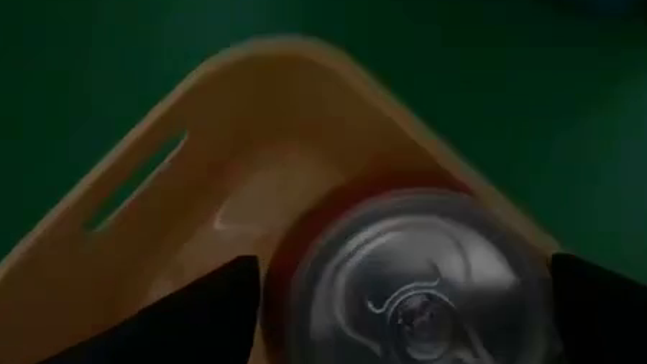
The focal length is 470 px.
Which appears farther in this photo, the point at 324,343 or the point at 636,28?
the point at 636,28

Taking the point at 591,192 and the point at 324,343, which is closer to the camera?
the point at 324,343

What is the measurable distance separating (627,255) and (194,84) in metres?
0.231

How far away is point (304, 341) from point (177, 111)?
9.2 cm

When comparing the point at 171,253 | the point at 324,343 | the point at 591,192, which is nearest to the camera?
the point at 324,343

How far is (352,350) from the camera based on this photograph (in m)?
0.093

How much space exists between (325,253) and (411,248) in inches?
0.71

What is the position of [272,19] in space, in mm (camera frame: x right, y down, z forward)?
(-26, -82, 240)

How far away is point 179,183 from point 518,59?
0.186m

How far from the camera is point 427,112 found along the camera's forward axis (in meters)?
0.240

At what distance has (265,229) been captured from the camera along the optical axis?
213 millimetres

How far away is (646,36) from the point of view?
258mm

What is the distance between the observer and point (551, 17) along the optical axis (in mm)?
255

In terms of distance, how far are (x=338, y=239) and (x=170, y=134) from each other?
0.088 meters

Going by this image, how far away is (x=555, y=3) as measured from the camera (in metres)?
0.256

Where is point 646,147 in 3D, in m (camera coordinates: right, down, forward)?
(0.178, -0.019, 0.248)

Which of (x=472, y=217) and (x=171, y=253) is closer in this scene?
(x=472, y=217)

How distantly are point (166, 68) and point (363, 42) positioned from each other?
0.324 feet

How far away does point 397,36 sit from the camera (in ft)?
0.803

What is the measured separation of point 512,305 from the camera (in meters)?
0.095

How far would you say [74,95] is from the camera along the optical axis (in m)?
0.225

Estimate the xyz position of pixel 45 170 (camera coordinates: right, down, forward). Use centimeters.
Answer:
(-12.7, -0.5, 21.9)

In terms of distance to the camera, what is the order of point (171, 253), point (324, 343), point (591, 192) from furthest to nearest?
point (591, 192) → point (171, 253) → point (324, 343)
